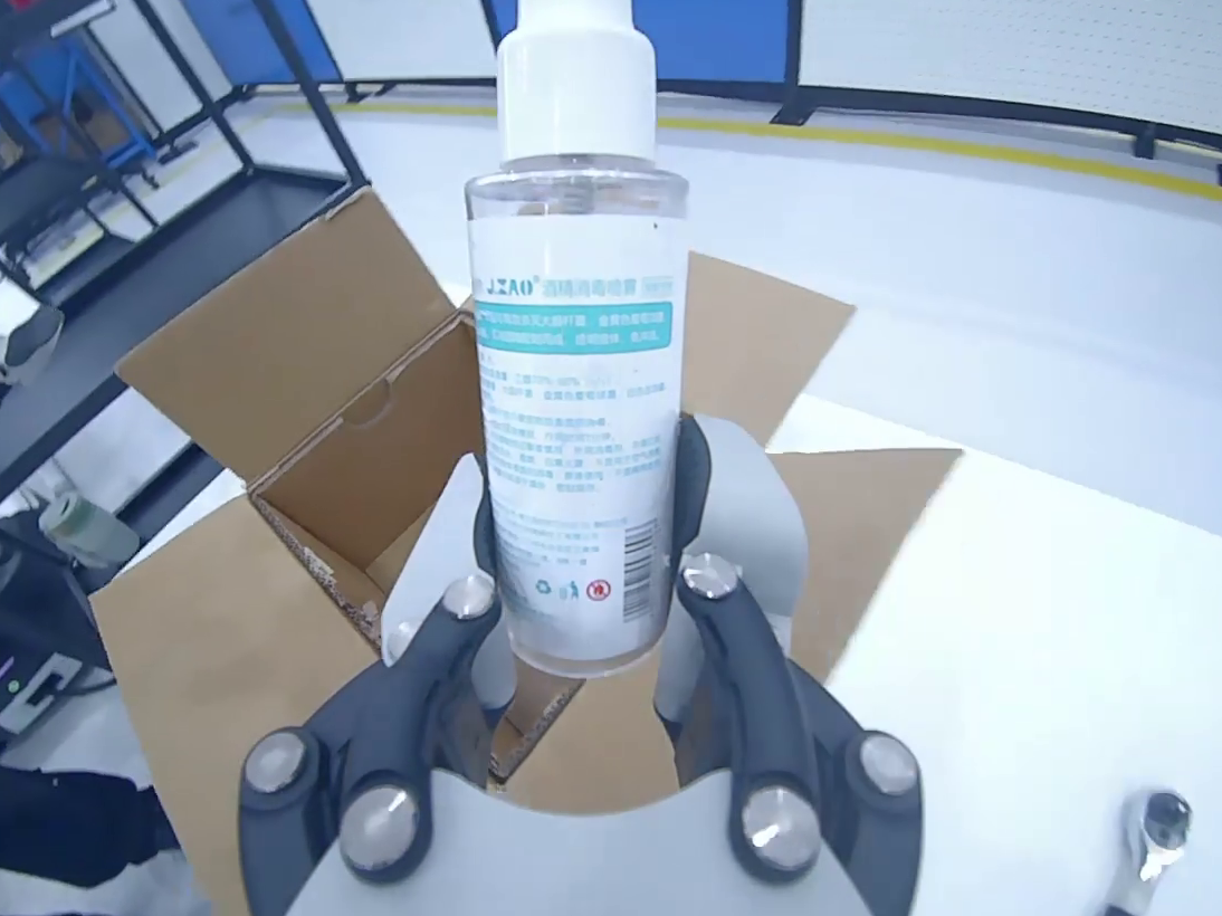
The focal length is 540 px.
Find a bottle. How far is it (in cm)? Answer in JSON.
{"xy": [574, 232], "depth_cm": 8.2}
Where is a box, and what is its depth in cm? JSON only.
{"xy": [326, 372], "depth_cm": 41.5}
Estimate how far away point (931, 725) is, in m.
0.364
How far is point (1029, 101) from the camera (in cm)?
169.5
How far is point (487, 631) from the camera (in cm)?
8.3
